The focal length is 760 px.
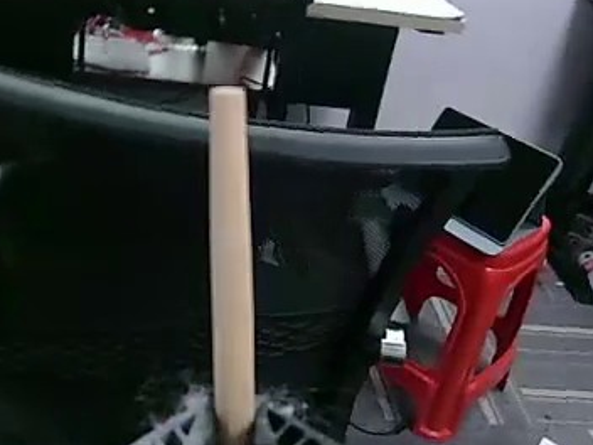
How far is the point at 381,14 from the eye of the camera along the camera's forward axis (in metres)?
1.58

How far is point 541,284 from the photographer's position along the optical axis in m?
2.20

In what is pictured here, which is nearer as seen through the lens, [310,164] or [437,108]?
[310,164]

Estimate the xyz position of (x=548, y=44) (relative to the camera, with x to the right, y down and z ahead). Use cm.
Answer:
(73.2, -51.4, 229.1)

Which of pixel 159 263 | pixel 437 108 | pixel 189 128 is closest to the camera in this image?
pixel 189 128

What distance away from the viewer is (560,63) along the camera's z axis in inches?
91.62

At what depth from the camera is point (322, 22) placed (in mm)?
1726

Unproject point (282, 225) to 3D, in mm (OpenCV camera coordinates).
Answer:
(-12, 2, 639)

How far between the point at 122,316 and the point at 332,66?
118.8cm

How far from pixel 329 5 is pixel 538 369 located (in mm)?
995

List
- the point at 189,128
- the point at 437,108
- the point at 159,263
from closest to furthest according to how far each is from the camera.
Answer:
the point at 189,128 → the point at 159,263 → the point at 437,108

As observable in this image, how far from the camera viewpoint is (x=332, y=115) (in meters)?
1.87

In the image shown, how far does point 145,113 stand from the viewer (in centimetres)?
49.4

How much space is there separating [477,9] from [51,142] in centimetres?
186.2

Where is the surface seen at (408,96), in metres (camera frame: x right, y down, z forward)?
(0.334, -0.373, 2.321)

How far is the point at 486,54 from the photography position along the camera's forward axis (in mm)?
2281

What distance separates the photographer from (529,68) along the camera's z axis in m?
2.32

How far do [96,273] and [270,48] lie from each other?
2.177 ft

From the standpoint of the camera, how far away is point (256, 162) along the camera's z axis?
51.5 cm

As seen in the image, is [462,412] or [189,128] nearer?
[189,128]

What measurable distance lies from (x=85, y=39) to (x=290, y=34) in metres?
0.33

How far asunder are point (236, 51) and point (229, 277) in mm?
1307
